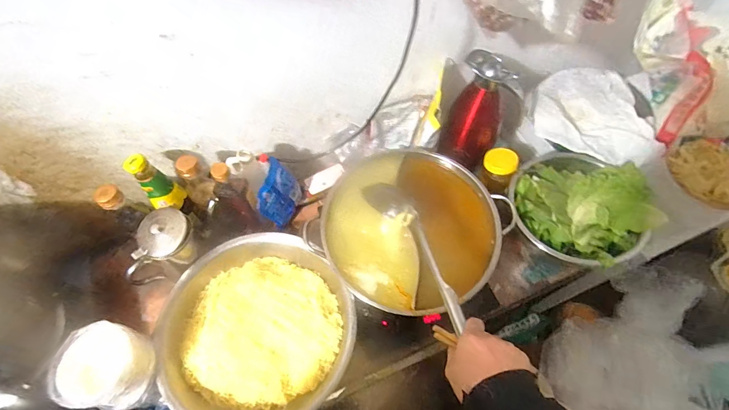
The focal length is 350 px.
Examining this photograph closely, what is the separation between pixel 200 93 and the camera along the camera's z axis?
2.088ft

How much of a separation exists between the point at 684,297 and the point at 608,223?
0.622m

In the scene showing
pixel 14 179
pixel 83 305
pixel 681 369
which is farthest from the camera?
pixel 681 369

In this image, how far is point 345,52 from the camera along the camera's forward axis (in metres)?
0.695

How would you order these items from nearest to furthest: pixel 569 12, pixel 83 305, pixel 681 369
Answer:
pixel 569 12 < pixel 83 305 < pixel 681 369

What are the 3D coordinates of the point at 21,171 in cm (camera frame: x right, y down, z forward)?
(-59.1, -5.8, 60.9)

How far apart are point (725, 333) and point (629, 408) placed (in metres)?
0.345

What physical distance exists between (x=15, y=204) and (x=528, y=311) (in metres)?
1.297

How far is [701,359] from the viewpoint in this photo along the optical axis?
3.428 ft

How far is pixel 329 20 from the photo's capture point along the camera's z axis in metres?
0.646

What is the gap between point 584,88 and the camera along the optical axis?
897 mm

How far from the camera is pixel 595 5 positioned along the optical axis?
428 millimetres

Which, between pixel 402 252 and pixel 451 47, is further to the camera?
pixel 451 47

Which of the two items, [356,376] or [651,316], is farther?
[651,316]

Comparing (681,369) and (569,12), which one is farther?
(681,369)

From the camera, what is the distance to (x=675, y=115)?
2.853 ft

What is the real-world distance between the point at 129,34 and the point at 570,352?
4.266ft

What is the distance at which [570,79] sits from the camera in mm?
923

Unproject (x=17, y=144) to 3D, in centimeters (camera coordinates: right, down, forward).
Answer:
(-56.0, -9.8, 57.0)

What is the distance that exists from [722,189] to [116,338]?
1.109m

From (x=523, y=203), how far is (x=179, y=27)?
72.8 cm

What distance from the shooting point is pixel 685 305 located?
1.064 meters

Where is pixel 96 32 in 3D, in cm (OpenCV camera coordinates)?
(-38.3, -24.6, 50.4)
